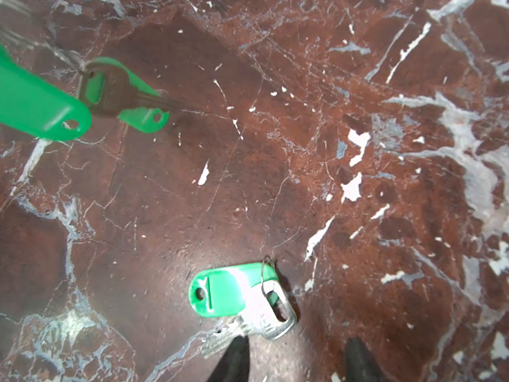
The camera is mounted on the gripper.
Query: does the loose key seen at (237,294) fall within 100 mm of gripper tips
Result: Yes
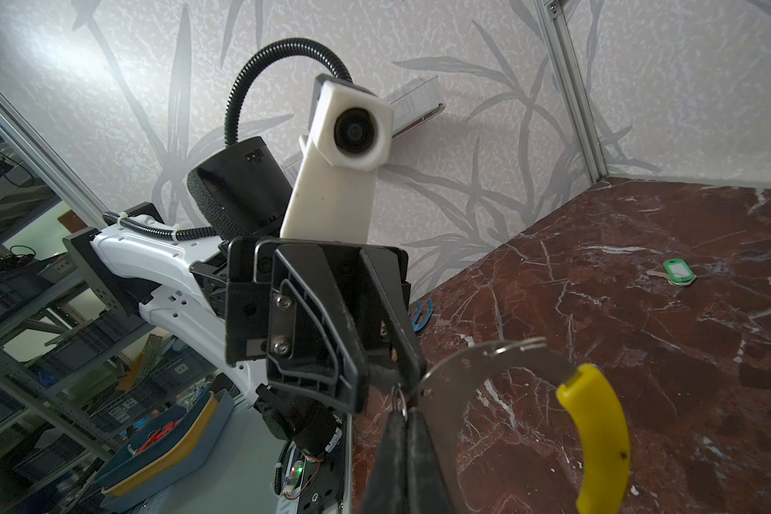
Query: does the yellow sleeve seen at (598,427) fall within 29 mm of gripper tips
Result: No
